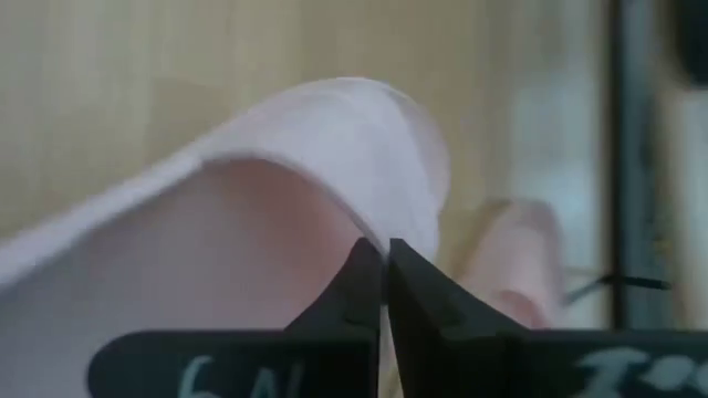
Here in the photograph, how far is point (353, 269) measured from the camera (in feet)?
0.261

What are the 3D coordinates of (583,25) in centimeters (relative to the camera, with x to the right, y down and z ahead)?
(27.1, -20.2, 41.9)

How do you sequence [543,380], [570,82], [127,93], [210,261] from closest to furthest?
[543,380]
[210,261]
[127,93]
[570,82]

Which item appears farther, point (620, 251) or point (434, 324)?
point (620, 251)

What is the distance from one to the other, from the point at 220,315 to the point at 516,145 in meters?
0.312

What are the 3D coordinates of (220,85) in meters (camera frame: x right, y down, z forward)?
(-0.081, -0.070, 0.223)

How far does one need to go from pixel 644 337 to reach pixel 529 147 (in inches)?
14.64

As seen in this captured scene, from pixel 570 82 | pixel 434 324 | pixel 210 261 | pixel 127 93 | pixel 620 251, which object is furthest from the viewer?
pixel 620 251

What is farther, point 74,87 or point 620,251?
point 620,251

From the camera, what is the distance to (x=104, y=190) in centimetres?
19.4

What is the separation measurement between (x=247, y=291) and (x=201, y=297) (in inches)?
0.91

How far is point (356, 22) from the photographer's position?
271 mm

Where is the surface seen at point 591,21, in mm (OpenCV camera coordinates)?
(286, -211, 427)

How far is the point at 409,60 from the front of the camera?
0.295 metres

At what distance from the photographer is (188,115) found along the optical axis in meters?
0.214

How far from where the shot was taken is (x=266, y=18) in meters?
0.237

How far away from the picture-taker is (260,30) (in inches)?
9.27

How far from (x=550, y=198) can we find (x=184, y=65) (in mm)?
364

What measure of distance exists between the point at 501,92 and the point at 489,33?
0.056 meters

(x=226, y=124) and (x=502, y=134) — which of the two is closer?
(x=226, y=124)

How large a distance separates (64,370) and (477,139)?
33.0cm

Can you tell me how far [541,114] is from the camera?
1.242ft

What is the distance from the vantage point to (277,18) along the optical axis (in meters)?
0.241
